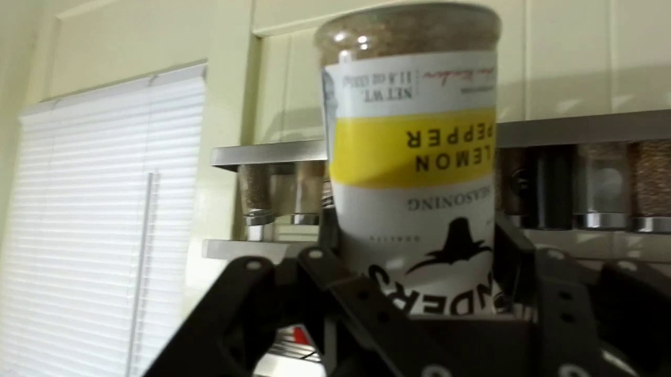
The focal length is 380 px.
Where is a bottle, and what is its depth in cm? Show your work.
Location: (413, 157)
Edges: (328, 163), (494, 158)
Apparent size = sqrt((494 - 328)^2 + (163 - 158)^2) = 166 px
Real size ≈ 5.9 cm
Depth = focal length * real size / apparent size = 380 * 5.9 / 166 = 13.5 cm
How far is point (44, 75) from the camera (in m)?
1.111
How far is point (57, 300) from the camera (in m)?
0.880
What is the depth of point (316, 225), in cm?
48.6
